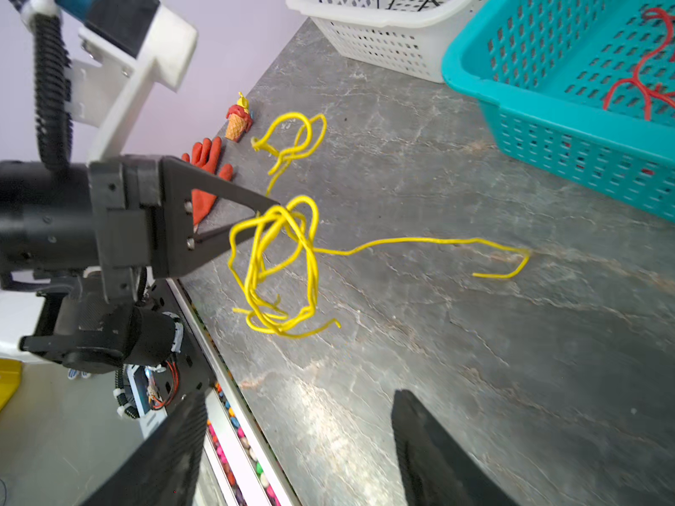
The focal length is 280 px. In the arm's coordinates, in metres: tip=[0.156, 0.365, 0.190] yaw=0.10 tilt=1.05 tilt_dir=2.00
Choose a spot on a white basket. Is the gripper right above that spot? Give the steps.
White basket: pixel (363, 39)
Spot straight below the gripper: (404, 405)
Offset right in the picture: about 0.029 m (measured in the arm's xy plane; from this camera angle, the point appears left of the landing spot)
Offset up in the picture: about 0.363 m
Picture right, in the arm's axes = (cos(yaw), sin(yaw)) = (cos(0.10), sin(0.10)) = (0.995, 0.100)
Picture up, in the arm's axes = (-sin(yaw), cos(yaw)) = (-0.100, 0.995)
Move = offset right * picture right + offset up * picture up = 0.029 * (0.995, 0.100) + 0.363 * (-0.100, 0.995) = (-0.007, 0.364) m
New position = tip + move = (0.156, 0.365) + (-0.007, 0.364) = (0.149, 0.729) m
Distance to move = sqrt((-0.007)^2 + 0.364^2) = 0.364 m
Lined up (within 0.02 m)? 0.364 >= 0.02, so no
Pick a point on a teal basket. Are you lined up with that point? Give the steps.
Teal basket: pixel (537, 57)
Spot straight below the gripper: (404, 405)
Offset right in the picture: about 0.165 m
Offset up in the picture: about 0.248 m
Picture right, in the arm's axes = (cos(yaw), sin(yaw)) = (cos(0.10), sin(0.10)) = (0.995, 0.100)
Picture up, in the arm's axes = (-sin(yaw), cos(yaw)) = (-0.100, 0.995)
Move = offset right * picture right + offset up * picture up = 0.165 * (0.995, 0.100) + 0.248 * (-0.100, 0.995) = (0.139, 0.263) m
New position = tip + move = (0.156, 0.365) + (0.139, 0.263) = (0.295, 0.628) m
Distance to move = sqrt(0.139^2 + 0.263^2) = 0.297 m
Lined up (within 0.02 m)? 0.297 >= 0.02, so no
